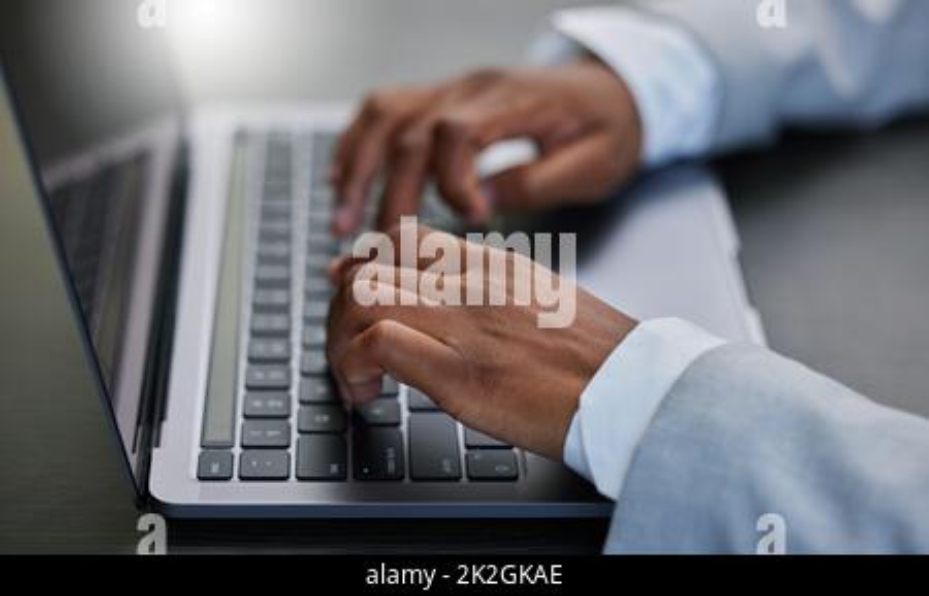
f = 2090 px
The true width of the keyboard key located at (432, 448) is 2.3 centimetres.
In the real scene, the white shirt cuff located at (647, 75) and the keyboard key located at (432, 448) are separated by 24.5 centimetres, point to point.
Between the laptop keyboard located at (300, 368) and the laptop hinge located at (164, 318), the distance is 6.8 centimetres.
